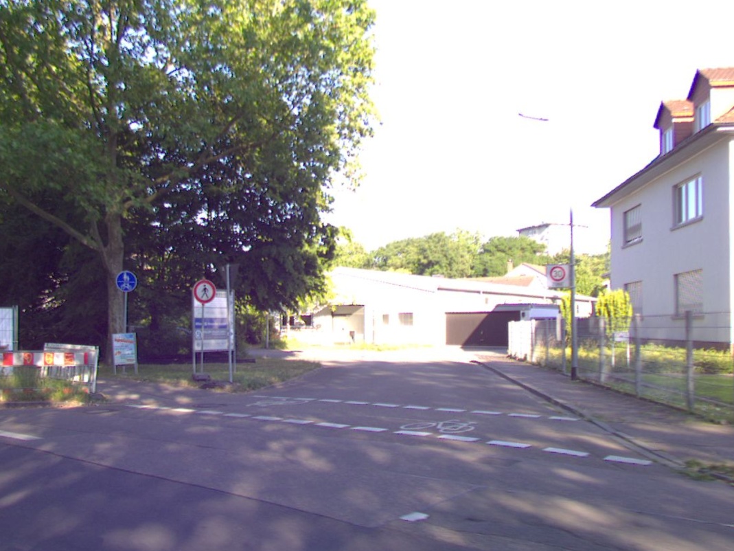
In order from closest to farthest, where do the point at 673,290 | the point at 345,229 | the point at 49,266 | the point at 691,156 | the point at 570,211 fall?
the point at 570,211, the point at 691,156, the point at 673,290, the point at 345,229, the point at 49,266

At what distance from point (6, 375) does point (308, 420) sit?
763 cm

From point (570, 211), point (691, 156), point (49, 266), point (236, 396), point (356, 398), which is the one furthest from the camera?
point (49, 266)

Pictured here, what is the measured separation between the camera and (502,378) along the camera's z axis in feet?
62.2

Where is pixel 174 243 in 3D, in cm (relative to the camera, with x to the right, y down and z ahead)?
(-795, -128, 2758)

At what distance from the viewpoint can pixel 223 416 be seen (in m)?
10.9

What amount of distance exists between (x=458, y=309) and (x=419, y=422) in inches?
1260

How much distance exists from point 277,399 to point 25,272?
787 inches

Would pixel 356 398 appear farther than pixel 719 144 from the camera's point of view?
No

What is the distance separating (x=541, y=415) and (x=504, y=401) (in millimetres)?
2177

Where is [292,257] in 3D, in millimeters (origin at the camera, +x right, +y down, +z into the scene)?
(-2783, -646, 25354)

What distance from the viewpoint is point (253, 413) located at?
11266 millimetres

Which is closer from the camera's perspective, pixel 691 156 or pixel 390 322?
pixel 691 156

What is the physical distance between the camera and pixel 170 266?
2471cm

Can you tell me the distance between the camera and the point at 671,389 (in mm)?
13924

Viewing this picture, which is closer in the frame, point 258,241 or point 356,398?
point 356,398

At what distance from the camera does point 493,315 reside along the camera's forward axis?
4082cm

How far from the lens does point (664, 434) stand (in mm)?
8956

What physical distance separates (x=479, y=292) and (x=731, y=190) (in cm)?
2683

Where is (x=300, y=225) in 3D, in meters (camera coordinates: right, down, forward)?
(-2.74, -1.99, 27.82)

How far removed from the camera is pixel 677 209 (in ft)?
84.6

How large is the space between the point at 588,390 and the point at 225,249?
15511 millimetres

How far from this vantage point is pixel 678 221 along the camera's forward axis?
1013 inches
